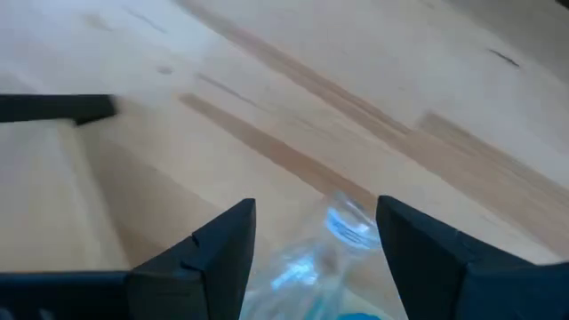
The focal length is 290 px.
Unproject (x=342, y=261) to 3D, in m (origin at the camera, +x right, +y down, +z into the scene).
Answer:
(0.033, 0.062, 0.177)

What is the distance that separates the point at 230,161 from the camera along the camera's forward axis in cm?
17.0

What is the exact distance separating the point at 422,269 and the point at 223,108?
0.420 ft

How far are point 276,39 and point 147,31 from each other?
0.237 ft

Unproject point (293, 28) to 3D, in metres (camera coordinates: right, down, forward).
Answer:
(0.002, -0.068, 0.150)

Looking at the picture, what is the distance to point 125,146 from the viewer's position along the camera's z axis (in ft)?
0.574

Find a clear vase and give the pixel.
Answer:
(331, 249)

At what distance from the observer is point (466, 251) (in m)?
0.064

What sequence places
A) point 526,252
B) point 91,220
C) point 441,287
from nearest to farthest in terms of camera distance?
point 441,287
point 91,220
point 526,252

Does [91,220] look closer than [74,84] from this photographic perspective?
Yes

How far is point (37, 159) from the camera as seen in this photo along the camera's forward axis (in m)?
0.133

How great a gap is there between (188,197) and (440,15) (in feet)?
0.558

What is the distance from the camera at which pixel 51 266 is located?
0.479 ft

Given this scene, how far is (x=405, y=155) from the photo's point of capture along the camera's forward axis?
15.8 cm

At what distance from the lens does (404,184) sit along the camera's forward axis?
16.2cm

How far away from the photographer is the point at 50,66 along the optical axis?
6.64 inches

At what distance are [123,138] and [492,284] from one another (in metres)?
0.188

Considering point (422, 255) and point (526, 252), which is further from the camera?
point (526, 252)
